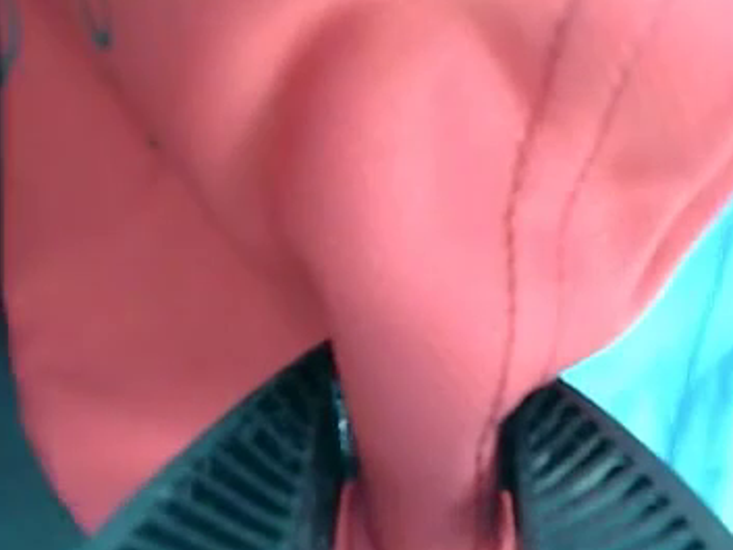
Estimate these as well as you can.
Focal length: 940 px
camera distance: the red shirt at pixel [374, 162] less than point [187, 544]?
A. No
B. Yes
A
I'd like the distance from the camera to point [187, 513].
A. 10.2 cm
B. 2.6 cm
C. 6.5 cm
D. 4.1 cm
A
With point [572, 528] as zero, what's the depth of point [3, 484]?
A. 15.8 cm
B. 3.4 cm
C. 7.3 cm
A
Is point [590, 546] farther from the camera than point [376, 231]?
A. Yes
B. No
B
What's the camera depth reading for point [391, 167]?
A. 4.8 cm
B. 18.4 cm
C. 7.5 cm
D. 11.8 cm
D
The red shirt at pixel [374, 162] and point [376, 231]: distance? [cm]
0.9 cm.
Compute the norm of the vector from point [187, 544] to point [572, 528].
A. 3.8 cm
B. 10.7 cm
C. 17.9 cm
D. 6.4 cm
A
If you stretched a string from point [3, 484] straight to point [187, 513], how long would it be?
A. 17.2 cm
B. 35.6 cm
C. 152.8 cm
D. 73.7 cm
A
